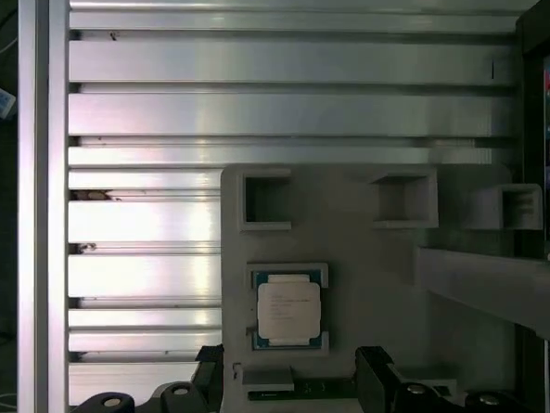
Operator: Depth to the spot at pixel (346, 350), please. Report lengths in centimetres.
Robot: Estimated at 26.4cm.
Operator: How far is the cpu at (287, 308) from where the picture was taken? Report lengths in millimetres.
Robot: Estimated at 249mm.
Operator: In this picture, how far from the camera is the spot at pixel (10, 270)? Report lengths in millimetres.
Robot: Around 1051mm.
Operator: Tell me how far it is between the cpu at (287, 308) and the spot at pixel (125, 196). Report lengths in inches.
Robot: Somewhere around 5.7in.
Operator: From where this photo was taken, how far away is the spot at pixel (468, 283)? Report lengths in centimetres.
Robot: Close to 20.3cm.
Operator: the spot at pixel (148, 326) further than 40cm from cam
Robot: No
